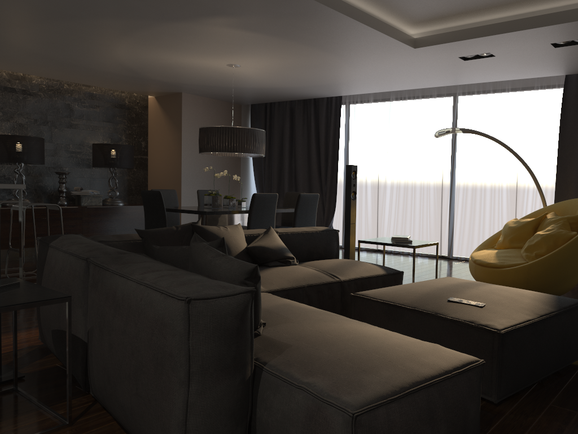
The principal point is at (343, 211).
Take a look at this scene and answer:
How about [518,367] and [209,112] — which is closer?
[518,367]

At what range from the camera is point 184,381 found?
163 centimetres

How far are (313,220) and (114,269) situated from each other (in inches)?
153

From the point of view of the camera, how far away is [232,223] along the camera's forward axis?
6098 mm

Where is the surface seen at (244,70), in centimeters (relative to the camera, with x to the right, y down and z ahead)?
(-126, -180, 631)

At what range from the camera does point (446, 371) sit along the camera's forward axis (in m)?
1.81

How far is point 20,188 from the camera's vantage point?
4.65m

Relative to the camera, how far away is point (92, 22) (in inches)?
179

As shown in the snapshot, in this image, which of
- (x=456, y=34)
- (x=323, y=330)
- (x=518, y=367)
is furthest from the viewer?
(x=456, y=34)

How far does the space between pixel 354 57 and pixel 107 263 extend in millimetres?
4011

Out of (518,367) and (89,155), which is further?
(89,155)

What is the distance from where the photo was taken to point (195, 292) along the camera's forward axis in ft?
5.48

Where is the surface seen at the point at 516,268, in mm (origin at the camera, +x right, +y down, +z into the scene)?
(1519, 493, 4373)

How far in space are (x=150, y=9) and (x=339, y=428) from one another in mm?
3904

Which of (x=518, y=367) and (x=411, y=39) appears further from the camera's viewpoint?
(x=411, y=39)

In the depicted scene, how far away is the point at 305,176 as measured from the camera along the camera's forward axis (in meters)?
8.71

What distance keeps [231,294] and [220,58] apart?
15.3 ft

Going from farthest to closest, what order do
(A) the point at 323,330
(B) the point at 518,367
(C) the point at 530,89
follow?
(C) the point at 530,89
(B) the point at 518,367
(A) the point at 323,330

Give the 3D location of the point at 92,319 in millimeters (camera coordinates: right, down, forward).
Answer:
(-1119, 478, 2210)

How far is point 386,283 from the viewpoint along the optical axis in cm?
384

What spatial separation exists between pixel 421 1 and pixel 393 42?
626 millimetres

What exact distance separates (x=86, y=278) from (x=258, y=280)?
967 millimetres

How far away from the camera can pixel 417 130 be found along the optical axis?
7.69 m
